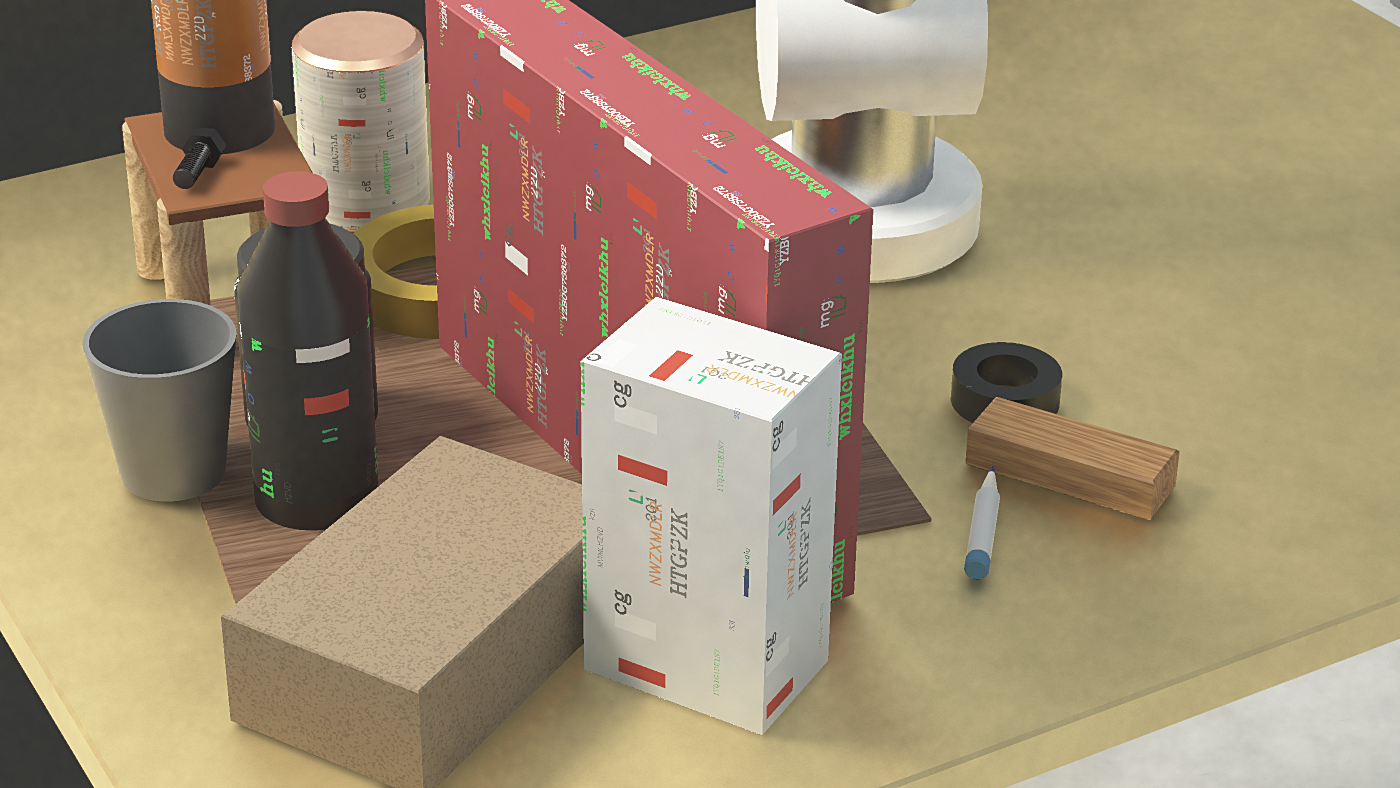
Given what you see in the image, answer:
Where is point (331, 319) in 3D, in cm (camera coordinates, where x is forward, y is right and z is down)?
(136.6, -17.3, -3.5)

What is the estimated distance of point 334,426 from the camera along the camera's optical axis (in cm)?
139.7

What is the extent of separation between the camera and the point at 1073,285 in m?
1.640

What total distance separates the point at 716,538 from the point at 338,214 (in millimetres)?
494

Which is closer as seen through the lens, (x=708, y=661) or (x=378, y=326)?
(x=708, y=661)

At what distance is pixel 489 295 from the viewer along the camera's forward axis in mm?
1498

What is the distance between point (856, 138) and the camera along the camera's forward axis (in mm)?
1619

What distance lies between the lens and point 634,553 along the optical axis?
1.285 metres

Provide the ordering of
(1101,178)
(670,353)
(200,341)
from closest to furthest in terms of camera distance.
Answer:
(670,353) → (200,341) → (1101,178)

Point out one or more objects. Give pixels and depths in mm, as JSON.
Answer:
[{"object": "marker", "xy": [982, 528], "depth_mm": 1416}, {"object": "bolt", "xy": [198, 156], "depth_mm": 1528}]

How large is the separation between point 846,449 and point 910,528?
11.5 cm

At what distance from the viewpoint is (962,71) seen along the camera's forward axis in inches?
62.53

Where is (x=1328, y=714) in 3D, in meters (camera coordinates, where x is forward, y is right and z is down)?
(2.550, 0.550, 0.280)

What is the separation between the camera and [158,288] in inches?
63.94

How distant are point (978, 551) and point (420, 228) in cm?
41.5

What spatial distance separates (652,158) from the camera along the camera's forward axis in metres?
1.312

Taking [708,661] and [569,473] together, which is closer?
[708,661]

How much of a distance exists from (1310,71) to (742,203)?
717 mm
